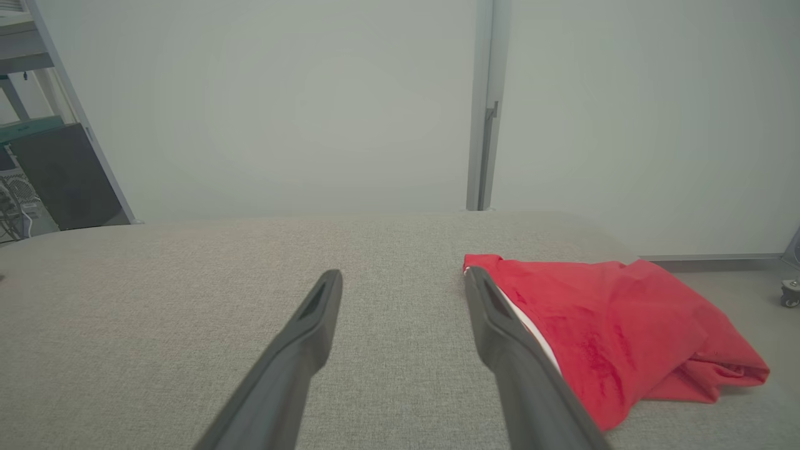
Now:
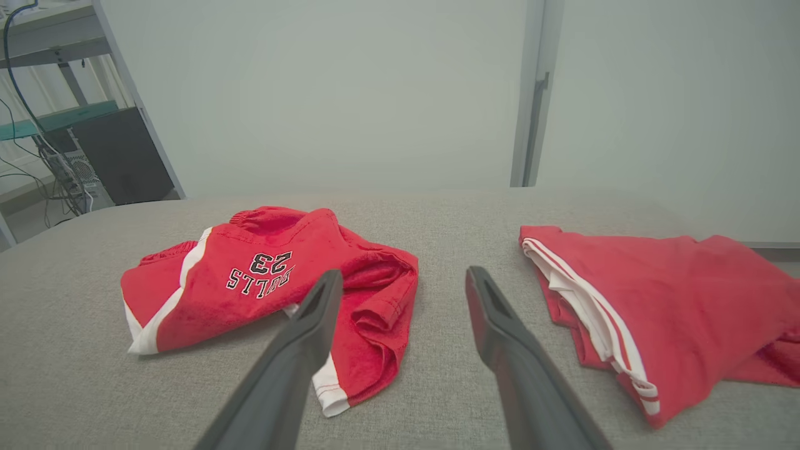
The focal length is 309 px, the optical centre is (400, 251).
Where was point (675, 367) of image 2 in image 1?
[596, 390]
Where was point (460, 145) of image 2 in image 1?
[418, 168]
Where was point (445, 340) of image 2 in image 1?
[388, 373]
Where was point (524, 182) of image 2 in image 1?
[478, 203]
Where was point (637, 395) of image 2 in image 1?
hidden
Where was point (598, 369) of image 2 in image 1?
hidden
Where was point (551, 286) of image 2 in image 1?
hidden
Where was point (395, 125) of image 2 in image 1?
[354, 148]
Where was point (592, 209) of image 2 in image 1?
[534, 233]
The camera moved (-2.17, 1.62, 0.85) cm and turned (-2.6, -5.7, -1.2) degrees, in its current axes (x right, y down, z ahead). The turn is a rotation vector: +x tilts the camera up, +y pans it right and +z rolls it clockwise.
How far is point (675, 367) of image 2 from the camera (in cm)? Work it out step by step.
In image 1: (596, 390)
Lens distortion: too large to triangulate
Depth ≈ 19.3 cm
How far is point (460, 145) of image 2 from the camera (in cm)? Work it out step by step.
In image 1: (418, 168)
Lens distortion: small
With the camera's turn undone = (418, 168) rotated by (2.6, 5.7, 1.2) degrees = (452, 152)
Parallax in x = 452 - 460 = -8 px, too small to triangulate
Depth ≈ 76.1 cm
